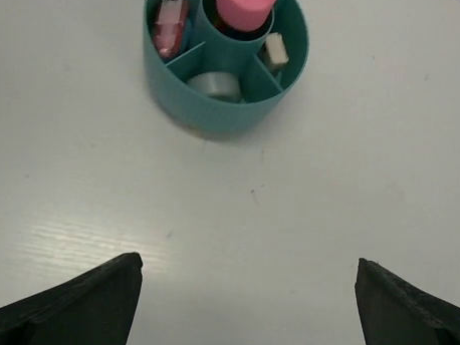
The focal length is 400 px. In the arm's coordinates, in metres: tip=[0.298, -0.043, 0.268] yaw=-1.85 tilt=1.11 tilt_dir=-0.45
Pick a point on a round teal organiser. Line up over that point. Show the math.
Round teal organiser: pixel (212, 52)
Going straight down, the gripper lands at: (174, 286)
Offset right in the picture ≈ 0.011 m
Offset up in the picture ≈ 0.196 m
Picture right, in the arm's axes = (cos(yaw), sin(yaw)) = (cos(-1.85), sin(-1.85)) = (-0.276, -0.961)
Picture up, in the arm's axes = (-sin(yaw), cos(yaw)) = (0.961, -0.276)
Move = offset right · picture right + offset up · picture up = 0.011 · (-0.276, -0.961) + 0.196 · (0.961, -0.276) = (0.185, -0.065) m
New position = tip + move = (0.298, -0.043) + (0.185, -0.065) = (0.483, -0.108) m
Length of the move = √(0.185² + (-0.065)²) = 0.196 m
Lined up before the move (within 0.02 m)? 0.196 ≥ 0.02, so no
